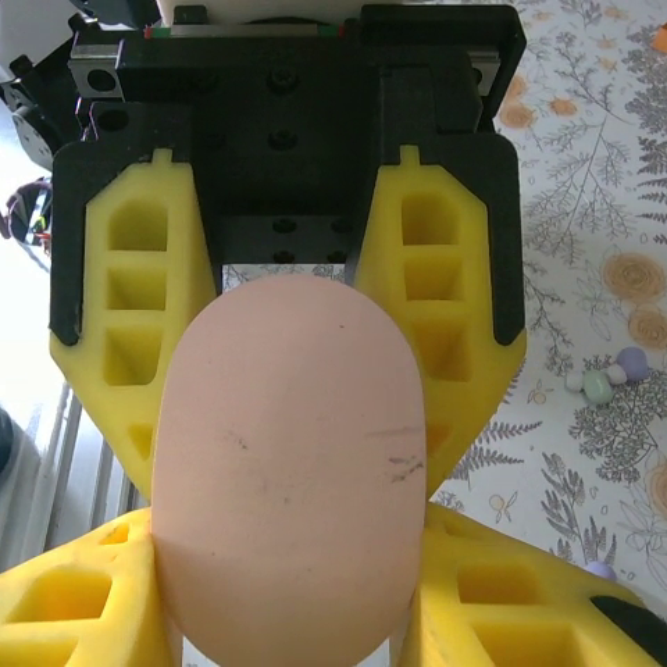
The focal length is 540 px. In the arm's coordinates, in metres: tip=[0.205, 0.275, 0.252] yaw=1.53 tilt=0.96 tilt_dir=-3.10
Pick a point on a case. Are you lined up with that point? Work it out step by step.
Case: pixel (293, 459)
Where the gripper would land if it went straight down: (283, 539)
Error right in the image ≈ 0.004 m
Error up in the image ≈ 0.007 m
Image right, in the arm's axes = (cos(yaw), sin(yaw)) = (cos(1.53), sin(1.53)) = (0.041, 0.999)
Image up, in the arm's axes = (-sin(yaw), cos(yaw)) = (-0.999, 0.041)
Move = error right × image right + error up × image up = 0.004 × (0.041, 0.999) + 0.007 × (-0.999, 0.041) = (-0.007, 0.004) m
New position = tip + move = (0.205, 0.275) + (-0.007, 0.004) = (0.198, 0.279) m
Distance to move = √((-0.007)² + 0.004²) = 0.008 m
Lined up (within 0.02 m)? 0.008 < 0.02, so yes
